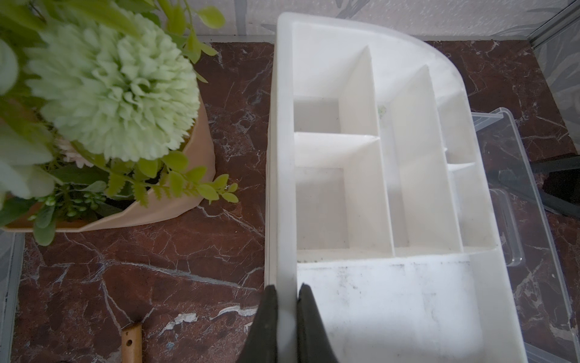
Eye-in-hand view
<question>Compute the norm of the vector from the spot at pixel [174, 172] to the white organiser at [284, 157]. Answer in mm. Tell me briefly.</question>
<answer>Roughly 87 millimeters in a straight line.</answer>
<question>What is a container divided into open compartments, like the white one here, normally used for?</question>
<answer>Sorting and storing small items</answer>
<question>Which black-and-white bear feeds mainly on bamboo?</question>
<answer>The giant panda</answer>
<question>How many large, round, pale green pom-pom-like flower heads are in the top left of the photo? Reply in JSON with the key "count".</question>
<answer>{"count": 1}</answer>
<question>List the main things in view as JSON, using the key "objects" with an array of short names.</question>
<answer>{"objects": ["potted flower arrangement", "white compartment organiser", "clear plastic drawer", "brown marble-patterned surface", "dark gripper fingers"]}</answer>
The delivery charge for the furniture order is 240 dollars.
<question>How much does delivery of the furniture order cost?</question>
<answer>The delivery charge is 240 dollars.</answer>
